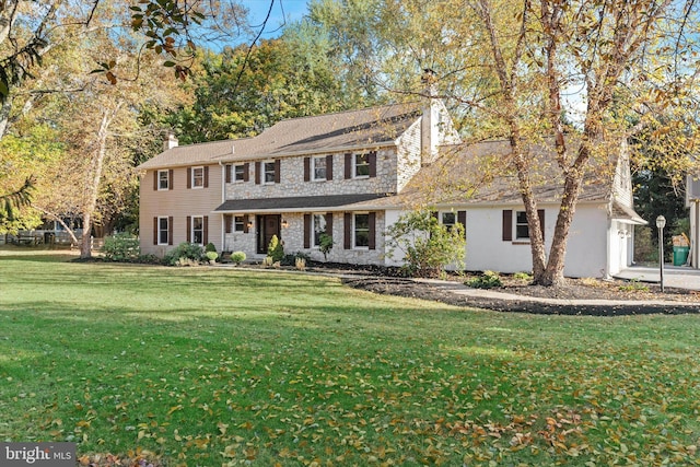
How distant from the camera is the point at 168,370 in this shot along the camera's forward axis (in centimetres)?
561

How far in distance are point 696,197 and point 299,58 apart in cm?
2525

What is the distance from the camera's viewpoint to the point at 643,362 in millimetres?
6168

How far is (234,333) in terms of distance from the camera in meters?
7.75

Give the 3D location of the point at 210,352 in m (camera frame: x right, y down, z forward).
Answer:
(-1.80, 1.54, 6.43)

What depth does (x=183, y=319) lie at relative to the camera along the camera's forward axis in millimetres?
8859

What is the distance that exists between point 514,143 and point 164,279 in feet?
38.0

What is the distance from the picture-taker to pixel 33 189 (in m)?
5.88

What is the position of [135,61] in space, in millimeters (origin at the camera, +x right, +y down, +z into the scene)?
(-7660, -6120, 17766)

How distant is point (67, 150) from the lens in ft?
91.0

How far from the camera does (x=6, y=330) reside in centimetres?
741

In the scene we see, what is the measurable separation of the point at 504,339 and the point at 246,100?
3181 centimetres

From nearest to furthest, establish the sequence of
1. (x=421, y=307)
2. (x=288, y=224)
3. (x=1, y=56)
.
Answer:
1. (x=421, y=307)
2. (x=1, y=56)
3. (x=288, y=224)

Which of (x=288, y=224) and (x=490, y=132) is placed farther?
(x=288, y=224)

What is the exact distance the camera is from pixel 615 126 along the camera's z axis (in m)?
11.6

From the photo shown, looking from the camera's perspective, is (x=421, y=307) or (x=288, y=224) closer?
(x=421, y=307)

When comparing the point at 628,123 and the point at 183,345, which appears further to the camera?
the point at 628,123

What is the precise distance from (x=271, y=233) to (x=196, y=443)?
20401mm

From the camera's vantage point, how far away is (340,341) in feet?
23.8

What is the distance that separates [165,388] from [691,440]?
4.67 metres

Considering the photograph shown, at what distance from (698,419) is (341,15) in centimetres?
3482

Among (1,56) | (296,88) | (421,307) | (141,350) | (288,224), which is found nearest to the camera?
(141,350)

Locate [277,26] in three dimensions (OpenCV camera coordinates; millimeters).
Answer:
(-667, -1897, 4574)
